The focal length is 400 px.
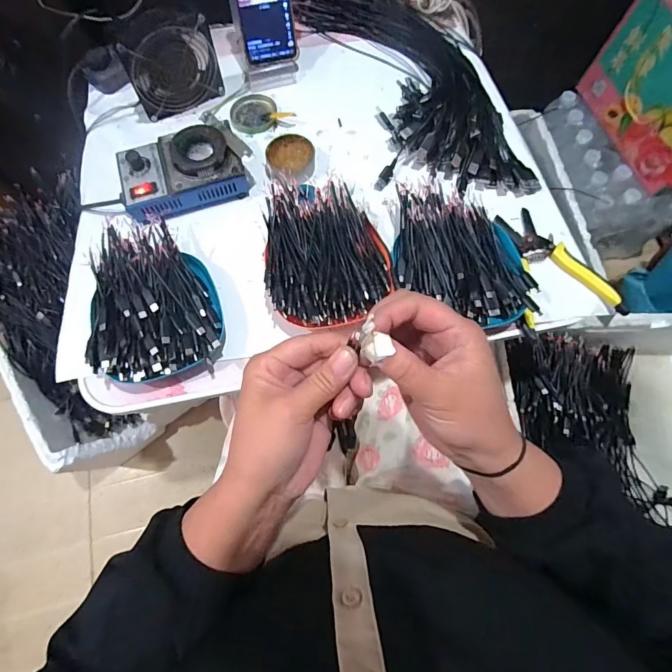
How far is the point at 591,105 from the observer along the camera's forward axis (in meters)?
0.893

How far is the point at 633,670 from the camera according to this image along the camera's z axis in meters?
0.230

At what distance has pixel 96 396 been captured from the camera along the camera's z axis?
0.417 meters

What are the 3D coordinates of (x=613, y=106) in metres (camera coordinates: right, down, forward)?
(0.585, -0.492, 0.848)

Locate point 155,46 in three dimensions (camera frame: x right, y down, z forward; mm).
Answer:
(-227, -366, 456)

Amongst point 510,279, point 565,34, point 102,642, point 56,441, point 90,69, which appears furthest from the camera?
point 565,34

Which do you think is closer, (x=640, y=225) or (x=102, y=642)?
(x=102, y=642)

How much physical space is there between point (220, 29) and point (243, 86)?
135mm

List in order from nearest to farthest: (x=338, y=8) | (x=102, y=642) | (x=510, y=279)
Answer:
(x=102, y=642) → (x=510, y=279) → (x=338, y=8)

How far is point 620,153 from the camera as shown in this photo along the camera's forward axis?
872 millimetres

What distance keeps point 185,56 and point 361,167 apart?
10.86 inches

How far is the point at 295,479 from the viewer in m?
0.268

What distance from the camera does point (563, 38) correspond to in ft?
2.821

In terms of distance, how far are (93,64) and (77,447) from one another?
2.056 ft

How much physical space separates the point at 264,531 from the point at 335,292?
22.3cm

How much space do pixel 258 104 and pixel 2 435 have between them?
0.958m

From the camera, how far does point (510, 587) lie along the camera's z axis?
0.922 feet

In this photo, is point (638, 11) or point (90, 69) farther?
point (638, 11)

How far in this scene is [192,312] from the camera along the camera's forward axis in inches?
16.39

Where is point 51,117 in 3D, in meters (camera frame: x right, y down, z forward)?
(-0.510, -0.393, 0.648)

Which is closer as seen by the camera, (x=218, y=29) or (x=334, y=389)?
(x=334, y=389)

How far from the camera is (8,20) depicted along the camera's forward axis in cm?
51.8

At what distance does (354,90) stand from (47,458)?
783mm
